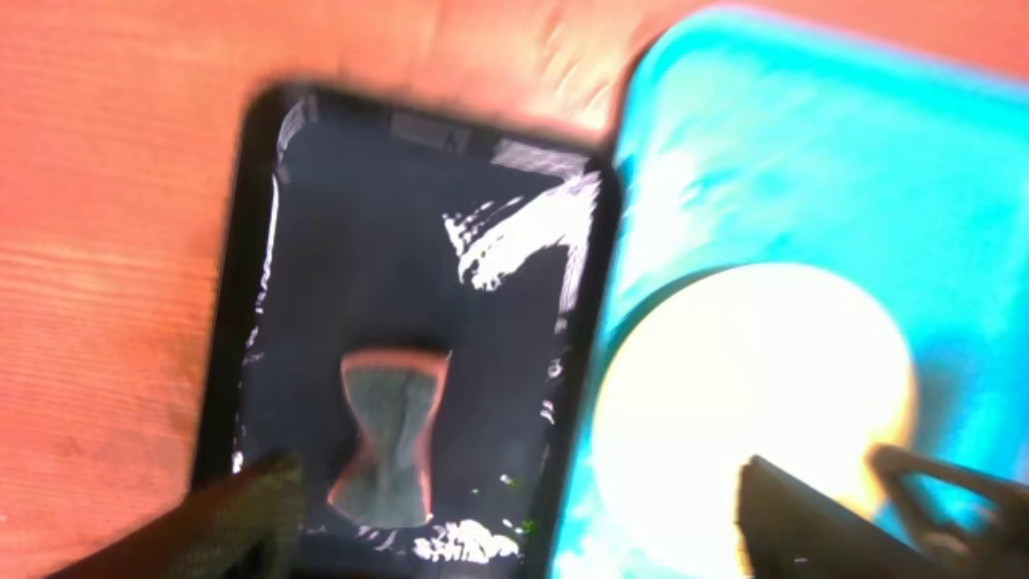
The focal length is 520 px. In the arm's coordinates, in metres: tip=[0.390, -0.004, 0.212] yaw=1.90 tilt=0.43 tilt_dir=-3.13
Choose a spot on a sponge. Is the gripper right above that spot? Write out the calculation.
Sponge: at (394, 378)
Spot straight below the gripper: (462, 333)
Offset right in the image ≈ -0.037 m
Offset up in the image ≈ -0.022 m
Image right, in the arm's axes = (cos(yaw), sin(yaw)) = (cos(1.90), sin(1.90)) = (-0.323, 0.946)
Image up, in the arm's axes = (-sin(yaw), cos(yaw)) = (-0.946, -0.323)
Move = offset right × image right + offset up × image up = -0.037 × (-0.323, 0.946) + (-0.022) × (-0.946, -0.323) = (0.033, -0.028) m
New position = tip + move = (0.390, -0.004) + (0.033, -0.028) = (0.423, -0.032) m
Length of the move = √(0.033² + (-0.028)²) = 0.043 m
Lined up (within 0.02 m)? 0.043 ≥ 0.02, so no
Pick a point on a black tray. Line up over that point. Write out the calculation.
Black tray: at (370, 176)
Spot straight below the gripper: (462, 333)
Offset right in the image ≈ -0.051 m
Offset up in the image ≈ 0.086 m
Image right, in the arm's axes = (cos(yaw), sin(yaw)) = (cos(1.90), sin(1.90)) = (-0.323, 0.946)
Image up, in the arm's axes = (-sin(yaw), cos(yaw)) = (-0.946, -0.323)
Move = offset right × image right + offset up × image up = -0.051 × (-0.323, 0.946) + 0.086 × (-0.946, -0.323) = (-0.065, -0.076) m
New position = tip + move = (0.390, -0.004) + (-0.065, -0.076) = (0.325, -0.080) m
Length of the move = √((-0.065)² + (-0.076)²) = 0.100 m
Already lined up (within 0.02 m)? 0.100 ≥ 0.02, so no
